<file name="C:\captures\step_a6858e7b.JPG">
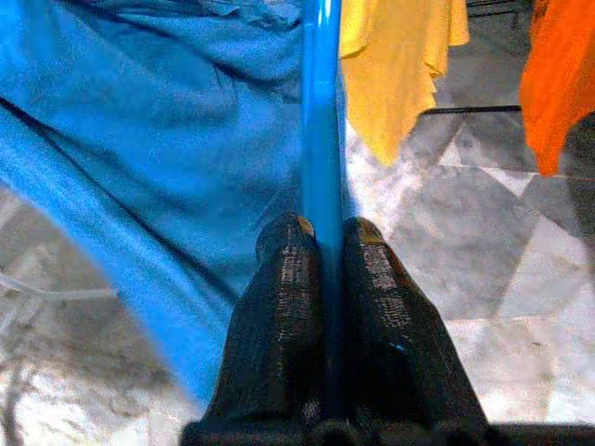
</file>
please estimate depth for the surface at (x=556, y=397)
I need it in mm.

686 millimetres

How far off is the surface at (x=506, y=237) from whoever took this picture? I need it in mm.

892 millimetres

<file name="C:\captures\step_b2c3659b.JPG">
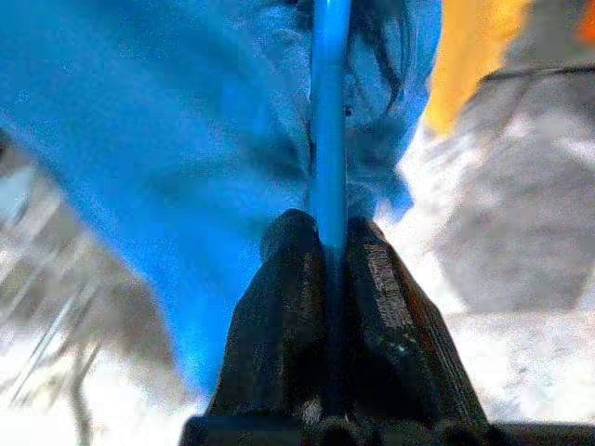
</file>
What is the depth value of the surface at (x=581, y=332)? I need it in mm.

696 millimetres

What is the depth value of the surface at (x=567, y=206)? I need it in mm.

837 millimetres

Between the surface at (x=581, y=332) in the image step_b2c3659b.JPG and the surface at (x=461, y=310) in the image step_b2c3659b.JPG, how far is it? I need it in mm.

205 millimetres

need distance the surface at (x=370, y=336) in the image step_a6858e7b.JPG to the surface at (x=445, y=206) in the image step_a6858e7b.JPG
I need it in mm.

999 millimetres

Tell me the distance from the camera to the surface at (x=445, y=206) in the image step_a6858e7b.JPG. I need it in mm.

985 millimetres

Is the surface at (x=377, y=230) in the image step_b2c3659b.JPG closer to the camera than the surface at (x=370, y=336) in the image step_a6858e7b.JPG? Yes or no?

No

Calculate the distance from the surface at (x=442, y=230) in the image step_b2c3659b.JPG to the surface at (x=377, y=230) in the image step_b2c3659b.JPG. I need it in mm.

867 millimetres

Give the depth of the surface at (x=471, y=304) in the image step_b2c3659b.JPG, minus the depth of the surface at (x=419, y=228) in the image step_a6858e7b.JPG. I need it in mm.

-181 millimetres

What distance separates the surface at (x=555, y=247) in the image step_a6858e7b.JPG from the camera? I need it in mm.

849 millimetres

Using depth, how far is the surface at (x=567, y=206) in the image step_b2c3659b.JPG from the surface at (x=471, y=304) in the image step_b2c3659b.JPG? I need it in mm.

322 millimetres

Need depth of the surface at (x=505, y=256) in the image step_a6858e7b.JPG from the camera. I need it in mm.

862 millimetres

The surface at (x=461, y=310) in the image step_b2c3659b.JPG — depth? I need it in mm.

778 millimetres

